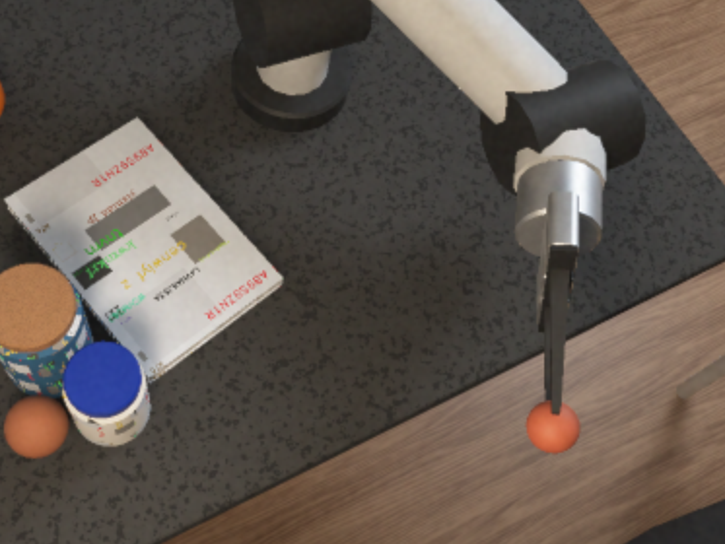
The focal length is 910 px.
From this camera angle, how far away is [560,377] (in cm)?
69.9

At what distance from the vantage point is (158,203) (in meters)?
0.938

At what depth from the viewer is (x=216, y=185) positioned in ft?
3.209

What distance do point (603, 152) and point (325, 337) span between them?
12.62 inches

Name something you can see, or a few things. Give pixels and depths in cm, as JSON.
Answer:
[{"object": "jar", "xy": [34, 325], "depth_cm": 74.0}]

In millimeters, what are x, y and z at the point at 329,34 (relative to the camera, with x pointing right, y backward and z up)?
(-33, -906, 238)

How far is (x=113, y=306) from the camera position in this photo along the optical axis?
2.896ft

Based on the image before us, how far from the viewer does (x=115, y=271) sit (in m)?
0.898

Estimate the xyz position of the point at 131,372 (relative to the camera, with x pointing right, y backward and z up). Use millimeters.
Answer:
(-199, -773, -86)

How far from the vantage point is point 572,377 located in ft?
5.416

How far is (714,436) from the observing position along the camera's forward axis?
1646 millimetres

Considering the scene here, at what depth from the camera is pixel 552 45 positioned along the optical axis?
113.3 cm
